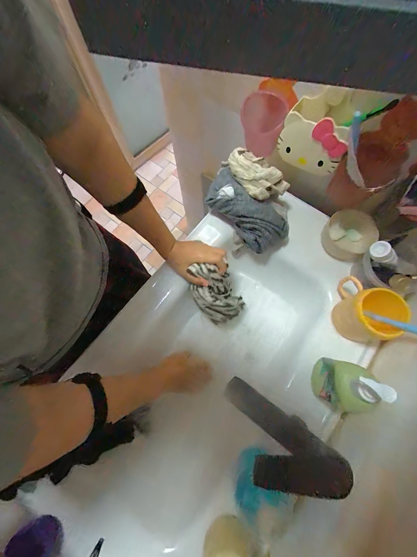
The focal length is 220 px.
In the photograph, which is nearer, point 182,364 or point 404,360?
point 404,360

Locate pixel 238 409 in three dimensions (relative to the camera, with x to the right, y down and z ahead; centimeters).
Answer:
(7.1, 31.0, 52.4)

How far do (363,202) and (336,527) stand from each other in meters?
0.57

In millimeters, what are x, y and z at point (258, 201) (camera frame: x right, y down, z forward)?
(103, -157, 454)

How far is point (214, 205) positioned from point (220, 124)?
0.813ft

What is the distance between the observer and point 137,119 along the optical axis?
1480 mm

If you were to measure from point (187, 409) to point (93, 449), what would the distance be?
0.667 feet

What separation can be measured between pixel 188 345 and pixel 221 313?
158 millimetres

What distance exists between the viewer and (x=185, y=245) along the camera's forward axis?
0.47m

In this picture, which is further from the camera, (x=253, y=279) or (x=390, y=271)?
(x=253, y=279)

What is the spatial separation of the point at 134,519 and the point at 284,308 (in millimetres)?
511

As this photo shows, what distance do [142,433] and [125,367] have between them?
0.15 metres

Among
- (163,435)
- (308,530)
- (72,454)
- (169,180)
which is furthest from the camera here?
(169,180)

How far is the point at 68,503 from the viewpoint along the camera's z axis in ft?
1.29

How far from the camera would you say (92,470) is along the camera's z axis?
43.4cm

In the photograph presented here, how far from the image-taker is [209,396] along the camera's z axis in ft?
1.79

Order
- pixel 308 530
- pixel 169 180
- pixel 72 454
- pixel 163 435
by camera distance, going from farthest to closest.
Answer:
pixel 169 180, pixel 163 435, pixel 72 454, pixel 308 530

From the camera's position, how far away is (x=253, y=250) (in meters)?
0.52

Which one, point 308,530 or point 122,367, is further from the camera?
point 122,367

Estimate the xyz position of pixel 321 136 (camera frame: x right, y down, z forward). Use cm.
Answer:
(19.8, -24.7, 38.5)

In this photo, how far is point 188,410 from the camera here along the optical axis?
1.746 feet

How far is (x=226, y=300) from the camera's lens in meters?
0.51

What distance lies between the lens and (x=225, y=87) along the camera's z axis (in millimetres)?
516
